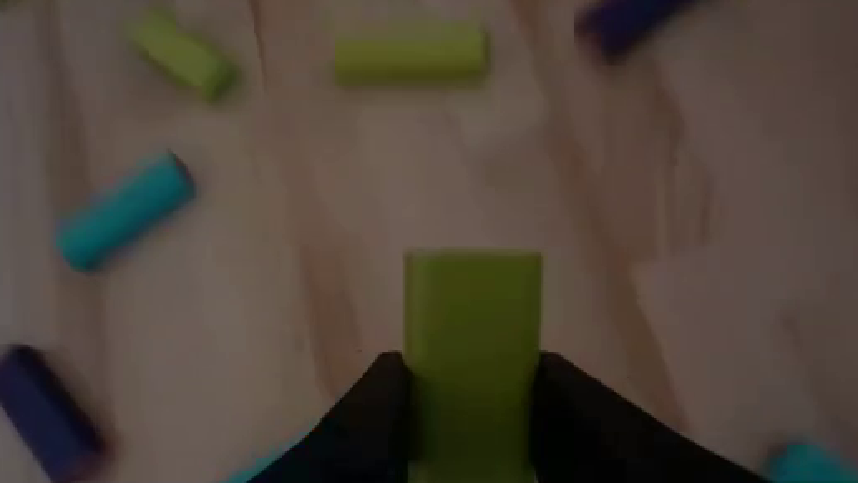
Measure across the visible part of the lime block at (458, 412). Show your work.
Actual size ≈ 1.9 cm
Edge pixels: (419, 412), (529, 414)
Size in the image = √((529 − 419)² + (414 − 412)²) = 110 px
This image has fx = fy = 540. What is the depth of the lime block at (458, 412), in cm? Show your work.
Distance = focal length × actual size / size in the image = 540 × 1.9 / 110 = 9.3 cm
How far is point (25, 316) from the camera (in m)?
0.290
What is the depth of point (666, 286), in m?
0.224
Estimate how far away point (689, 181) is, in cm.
23.2
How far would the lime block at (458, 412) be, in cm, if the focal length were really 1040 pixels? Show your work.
Distance = focal length × actual size / size in the image = 1040 × 1.9 / 110 = 18.0 cm
